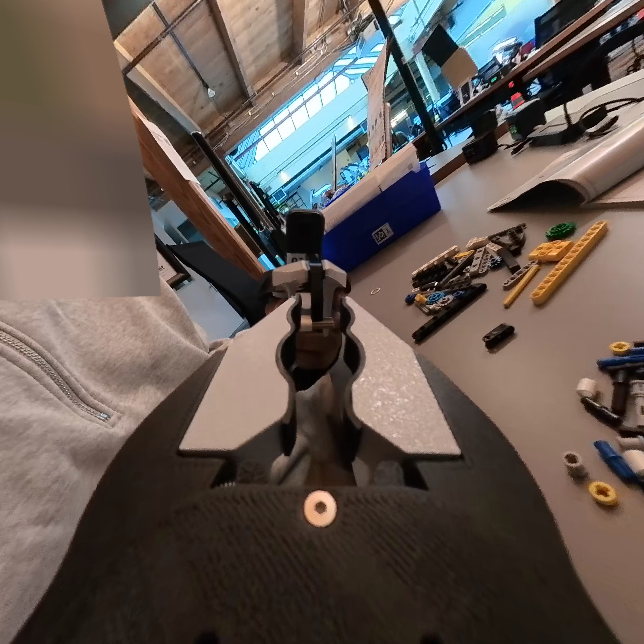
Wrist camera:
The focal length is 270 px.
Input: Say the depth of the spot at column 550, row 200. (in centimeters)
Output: 32.7 centimeters
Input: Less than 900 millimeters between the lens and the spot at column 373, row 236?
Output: yes
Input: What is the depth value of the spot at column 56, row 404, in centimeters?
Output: 17.1 centimeters
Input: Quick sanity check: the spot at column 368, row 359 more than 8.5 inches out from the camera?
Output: no
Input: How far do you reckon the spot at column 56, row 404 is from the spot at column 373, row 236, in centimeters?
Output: 56.2 centimeters
